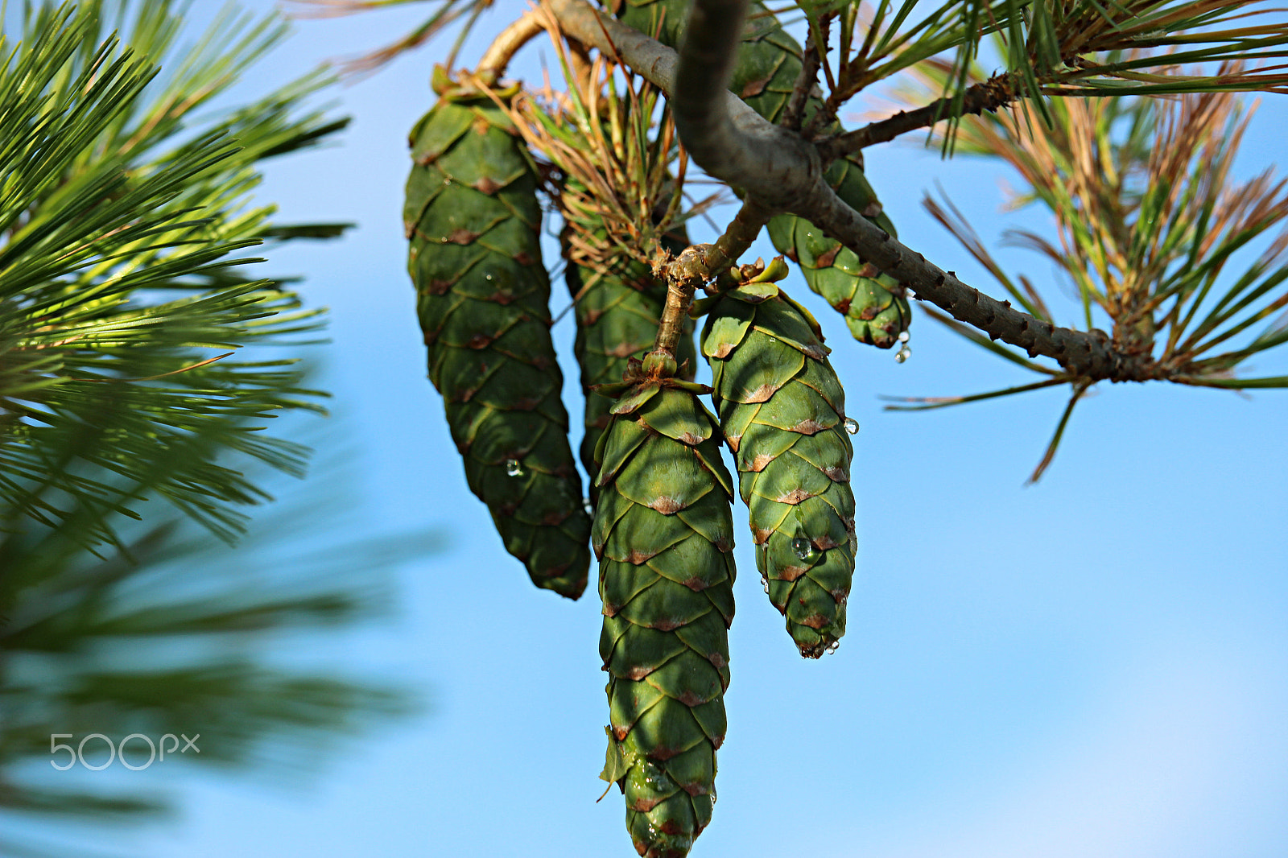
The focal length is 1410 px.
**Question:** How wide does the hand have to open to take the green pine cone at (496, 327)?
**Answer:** 29 mm

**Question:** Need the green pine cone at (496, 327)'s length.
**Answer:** 125 mm

